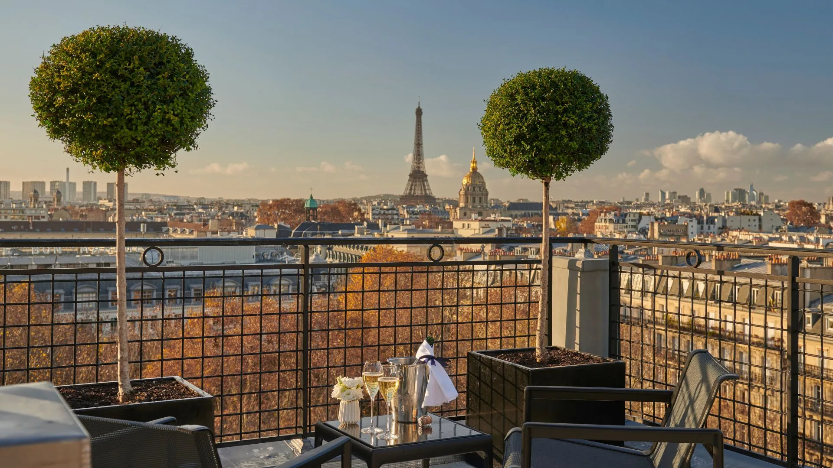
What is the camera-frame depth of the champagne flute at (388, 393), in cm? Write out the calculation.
Edge pixels: (388, 363), (388, 440)
Actual size parallel to the image plane ~ 25.7 cm
Apparent size = 440 - 363 = 77 px
Focal length ~ 710 px
Distance from the camera = focal length * actual size / apparent size = 710 * 25.7 / 77 = 237.0 cm
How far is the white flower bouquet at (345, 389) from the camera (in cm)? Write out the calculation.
Edge pixels: (331, 394), (363, 394)
Actual size parallel to the image plane ~ 11.0 cm
Apparent size = 363 - 331 = 32 px
Distance from the camera = focal length * actual size / apparent size = 710 * 11.0 / 32 = 244.1 cm
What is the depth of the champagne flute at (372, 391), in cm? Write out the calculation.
Edge pixels: (372, 360), (372, 434)
Actual size parallel to the image plane ~ 24.8 cm
Apparent size = 434 - 360 = 74 px
Distance from the camera = focal length * actual size / apparent size = 710 * 24.8 / 74 = 237.9 cm
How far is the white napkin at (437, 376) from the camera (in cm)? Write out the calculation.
Edge pixels: (430, 337), (438, 406)
Actual size parallel to the image plane ~ 25.2 cm
Apparent size = sqrt((438 - 430)**2 + (406 - 337)**2) = 69 px
Distance from the camera = focal length * actual size / apparent size = 710 * 25.2 / 69 = 259.3 cm
